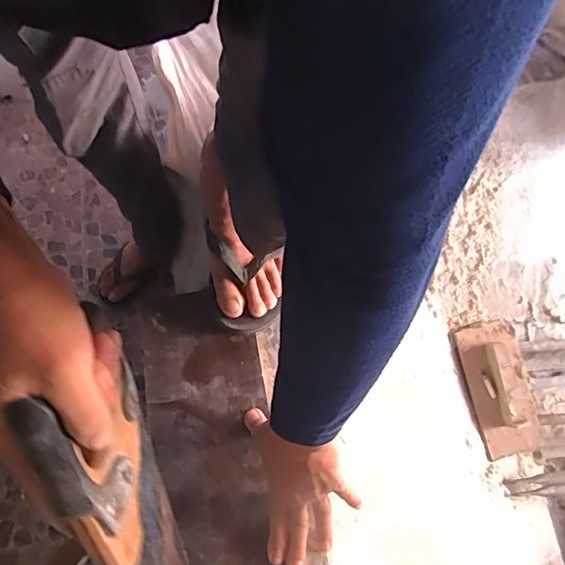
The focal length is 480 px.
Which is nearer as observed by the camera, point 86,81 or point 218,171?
point 218,171

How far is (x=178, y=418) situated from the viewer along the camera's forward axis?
55.1cm

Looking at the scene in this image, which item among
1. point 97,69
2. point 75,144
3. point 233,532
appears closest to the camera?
point 233,532

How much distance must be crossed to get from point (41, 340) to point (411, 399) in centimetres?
63.3

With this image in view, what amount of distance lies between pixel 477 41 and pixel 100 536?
0.961ft

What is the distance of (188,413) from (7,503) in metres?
0.654

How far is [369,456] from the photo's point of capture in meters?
0.611

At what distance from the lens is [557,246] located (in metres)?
0.914

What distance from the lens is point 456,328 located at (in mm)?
908

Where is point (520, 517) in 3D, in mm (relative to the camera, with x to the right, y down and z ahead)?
(458, 460, 913)

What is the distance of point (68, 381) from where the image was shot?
0.231 m

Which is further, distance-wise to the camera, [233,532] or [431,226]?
[233,532]

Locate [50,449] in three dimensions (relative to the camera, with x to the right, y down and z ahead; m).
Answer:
(-0.121, 0.087, 0.232)

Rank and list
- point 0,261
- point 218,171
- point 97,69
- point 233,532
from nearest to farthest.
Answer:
1. point 0,261
2. point 233,532
3. point 218,171
4. point 97,69

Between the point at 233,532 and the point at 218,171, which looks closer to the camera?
the point at 233,532

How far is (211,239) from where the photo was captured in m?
0.602

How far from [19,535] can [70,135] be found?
77.7cm

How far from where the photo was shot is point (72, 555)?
0.873 meters

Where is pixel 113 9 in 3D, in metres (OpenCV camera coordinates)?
(-0.100, -0.156, 0.297)

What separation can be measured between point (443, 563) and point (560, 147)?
0.671 m

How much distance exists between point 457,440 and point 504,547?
21.3 cm

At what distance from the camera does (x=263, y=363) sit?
1.933 ft

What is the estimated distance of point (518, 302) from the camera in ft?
3.082
